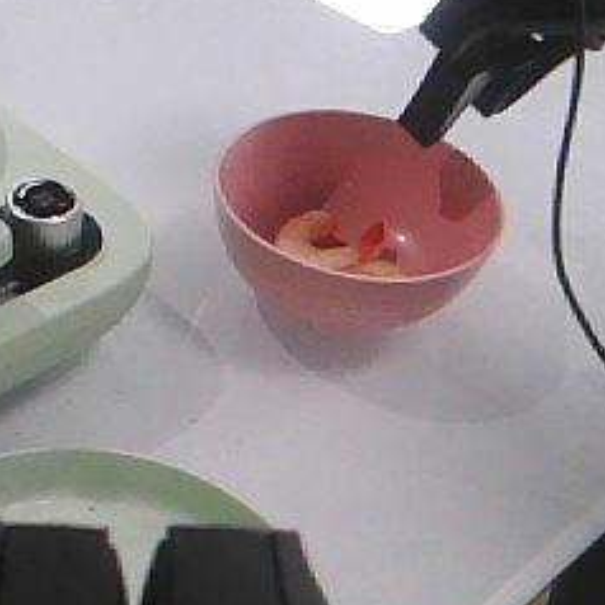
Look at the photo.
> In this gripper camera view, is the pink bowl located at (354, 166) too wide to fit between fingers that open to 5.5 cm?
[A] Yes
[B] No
A
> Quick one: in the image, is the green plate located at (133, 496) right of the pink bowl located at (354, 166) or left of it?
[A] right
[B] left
B
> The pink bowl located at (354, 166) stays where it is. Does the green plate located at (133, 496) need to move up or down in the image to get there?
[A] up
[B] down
A
